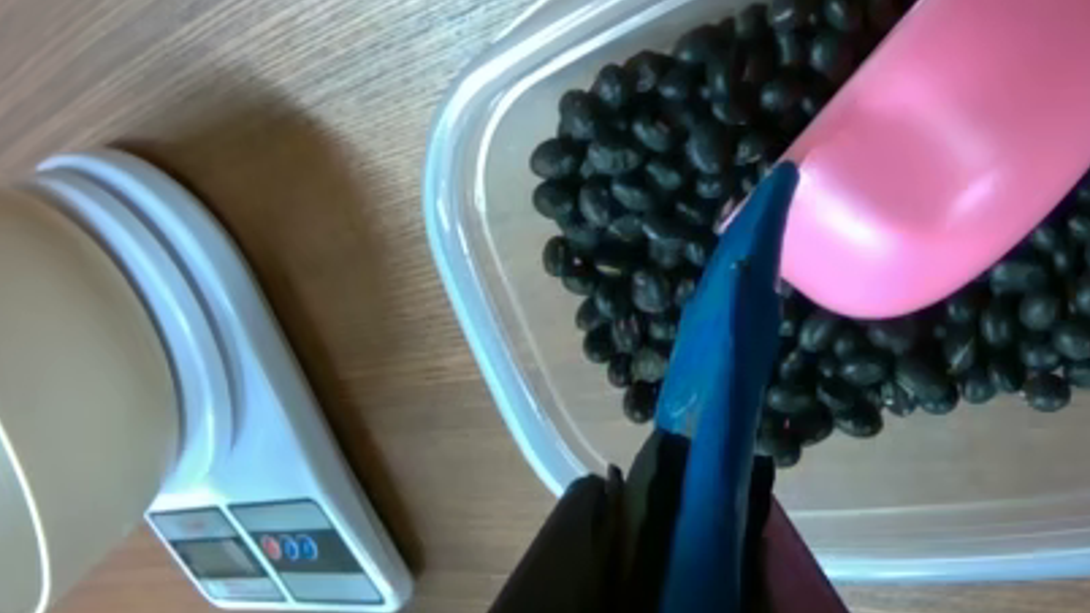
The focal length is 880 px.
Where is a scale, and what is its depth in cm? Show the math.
Position in the image: (261, 516)
Edges: (71, 154), (311, 610)
Span in pixels = sqrt((311 - 71)^2 + (610 - 154)^2) = 515 px
True span: about 21.5 cm
Distance = focal length * true span / span in pixels = 880 * 21.5 / 515 = 36.7 cm
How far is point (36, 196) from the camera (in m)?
0.318
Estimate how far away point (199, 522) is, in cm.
39.3
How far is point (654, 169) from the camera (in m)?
0.187
